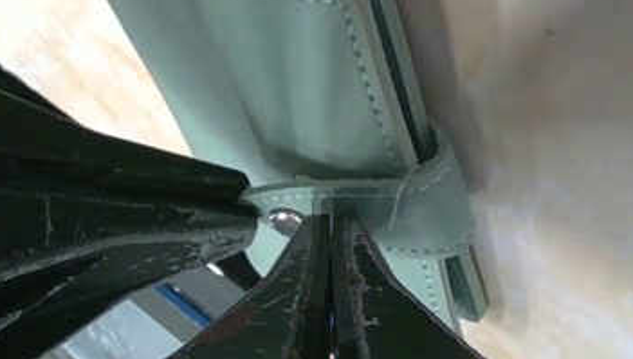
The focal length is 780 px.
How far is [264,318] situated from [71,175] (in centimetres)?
4.7

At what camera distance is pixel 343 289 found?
0.349ft

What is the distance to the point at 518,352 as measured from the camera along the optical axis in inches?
7.38

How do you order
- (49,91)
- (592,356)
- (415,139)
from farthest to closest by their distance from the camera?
(49,91) > (592,356) > (415,139)

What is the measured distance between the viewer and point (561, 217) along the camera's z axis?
138 millimetres

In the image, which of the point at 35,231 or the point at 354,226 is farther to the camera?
the point at 354,226

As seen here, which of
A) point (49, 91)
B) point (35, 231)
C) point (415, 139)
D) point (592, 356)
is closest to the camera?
point (35, 231)

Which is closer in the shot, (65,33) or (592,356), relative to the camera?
(592,356)

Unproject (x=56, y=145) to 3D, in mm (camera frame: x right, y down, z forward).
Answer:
(-40, -5, 124)

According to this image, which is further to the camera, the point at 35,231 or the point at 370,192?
the point at 370,192

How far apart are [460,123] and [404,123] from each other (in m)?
0.013

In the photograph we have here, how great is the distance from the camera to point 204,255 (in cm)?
15.7

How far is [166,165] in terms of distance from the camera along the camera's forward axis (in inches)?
5.54

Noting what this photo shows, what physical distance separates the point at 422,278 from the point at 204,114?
0.180 feet

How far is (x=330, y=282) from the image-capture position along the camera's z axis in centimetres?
11.1

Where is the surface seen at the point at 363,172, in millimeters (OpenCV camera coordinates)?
(8, -1, 139)

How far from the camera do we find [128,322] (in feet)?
1.506

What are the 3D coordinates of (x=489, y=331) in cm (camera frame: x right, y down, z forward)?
(4.2, 3.7, 19.0)

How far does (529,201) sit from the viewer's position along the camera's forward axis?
0.142m

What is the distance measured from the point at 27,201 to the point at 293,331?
0.155ft

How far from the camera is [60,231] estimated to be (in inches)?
4.60

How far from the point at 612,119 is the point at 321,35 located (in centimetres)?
4.6

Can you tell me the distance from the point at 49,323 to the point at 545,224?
0.301 ft
